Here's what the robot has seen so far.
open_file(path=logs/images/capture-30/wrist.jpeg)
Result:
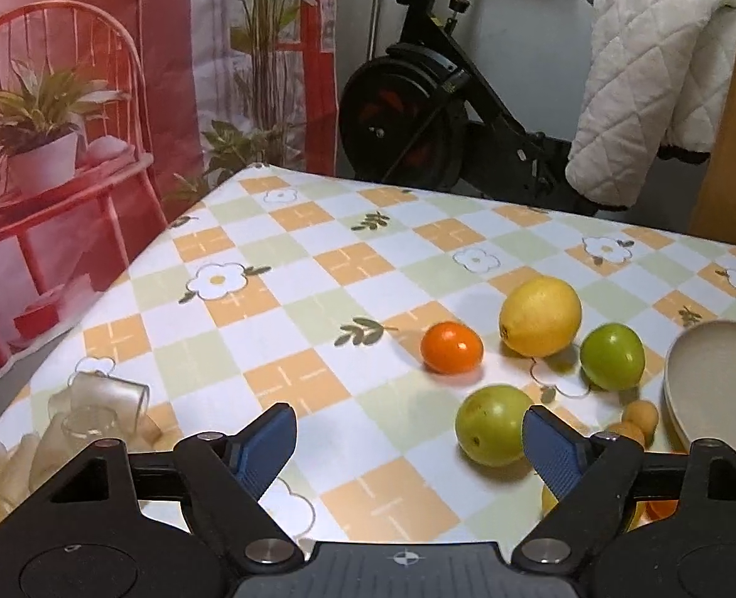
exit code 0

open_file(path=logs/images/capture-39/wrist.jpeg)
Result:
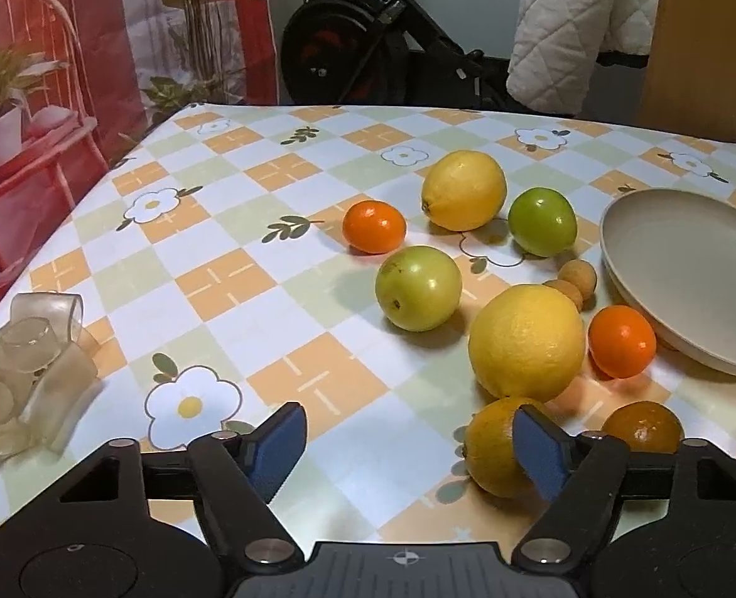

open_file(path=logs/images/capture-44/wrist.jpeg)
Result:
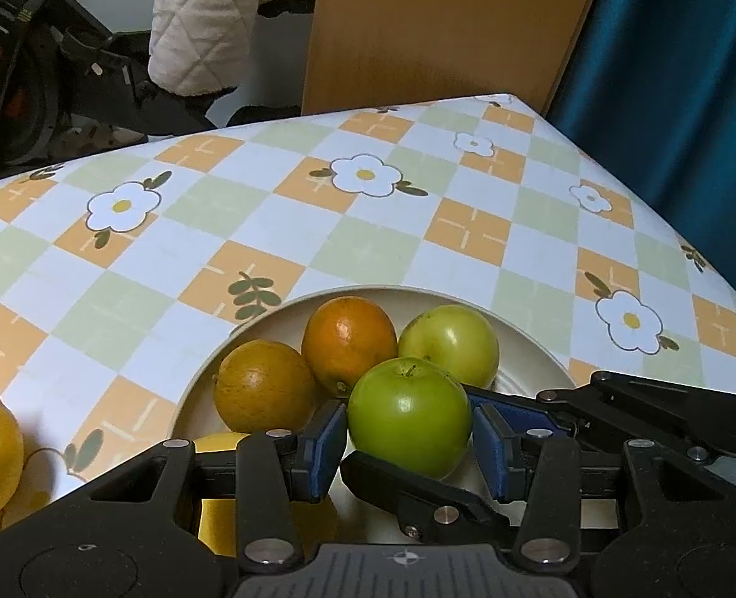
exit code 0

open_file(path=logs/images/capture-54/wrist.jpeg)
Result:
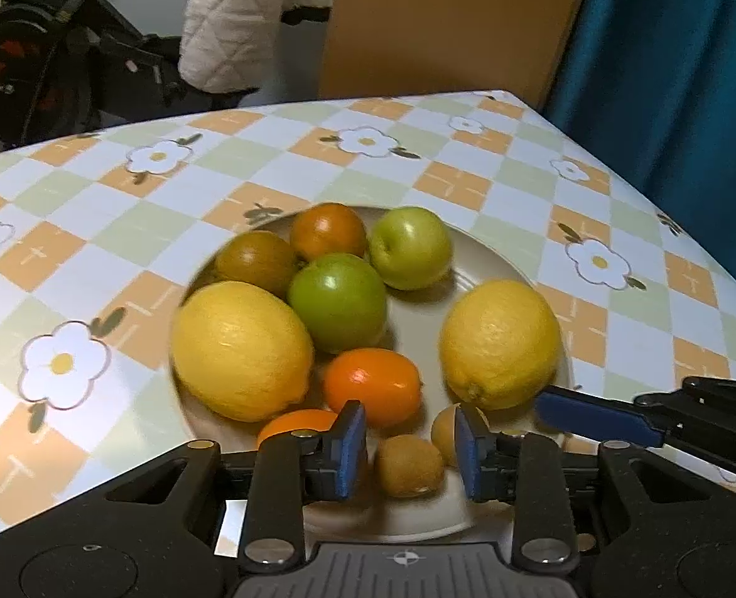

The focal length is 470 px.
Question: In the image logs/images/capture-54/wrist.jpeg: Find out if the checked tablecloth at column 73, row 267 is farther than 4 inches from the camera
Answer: Yep.

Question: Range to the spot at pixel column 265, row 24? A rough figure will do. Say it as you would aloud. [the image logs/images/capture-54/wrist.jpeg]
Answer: Twenty-six inches.

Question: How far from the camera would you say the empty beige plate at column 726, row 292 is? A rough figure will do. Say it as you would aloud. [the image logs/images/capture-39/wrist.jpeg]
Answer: Ten inches.

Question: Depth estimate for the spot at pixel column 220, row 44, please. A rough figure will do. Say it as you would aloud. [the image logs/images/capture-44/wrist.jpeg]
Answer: Twenty-three inches.

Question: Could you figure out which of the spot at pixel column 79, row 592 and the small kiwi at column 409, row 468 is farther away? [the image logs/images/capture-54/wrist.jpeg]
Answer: The small kiwi at column 409, row 468.

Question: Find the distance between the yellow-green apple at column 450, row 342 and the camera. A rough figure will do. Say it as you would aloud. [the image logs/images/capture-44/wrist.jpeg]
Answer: Eight inches.

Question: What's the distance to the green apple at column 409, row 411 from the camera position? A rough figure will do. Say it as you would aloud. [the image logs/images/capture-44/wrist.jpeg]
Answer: Five inches.

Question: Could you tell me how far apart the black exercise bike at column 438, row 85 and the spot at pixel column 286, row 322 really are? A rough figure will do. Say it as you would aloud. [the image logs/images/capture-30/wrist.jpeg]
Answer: Thirty-nine inches.

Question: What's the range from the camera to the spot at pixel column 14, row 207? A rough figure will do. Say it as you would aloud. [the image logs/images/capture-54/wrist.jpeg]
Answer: Eleven inches.

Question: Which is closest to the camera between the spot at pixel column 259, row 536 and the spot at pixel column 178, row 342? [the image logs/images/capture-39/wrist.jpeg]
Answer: The spot at pixel column 259, row 536.

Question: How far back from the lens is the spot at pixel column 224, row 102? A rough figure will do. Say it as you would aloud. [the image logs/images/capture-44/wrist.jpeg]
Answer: Forty-one inches.

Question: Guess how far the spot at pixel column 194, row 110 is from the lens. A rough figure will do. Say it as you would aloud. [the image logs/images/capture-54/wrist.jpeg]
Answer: Thirty-six inches.

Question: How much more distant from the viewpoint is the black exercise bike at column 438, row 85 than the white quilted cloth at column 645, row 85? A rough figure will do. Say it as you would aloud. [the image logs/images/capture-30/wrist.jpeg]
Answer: Nineteen inches.

